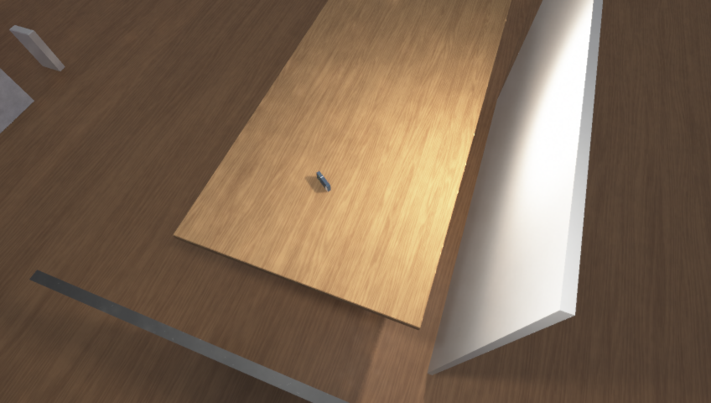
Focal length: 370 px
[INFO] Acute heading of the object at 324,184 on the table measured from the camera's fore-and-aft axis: 35 deg
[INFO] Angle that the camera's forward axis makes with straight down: 29 deg
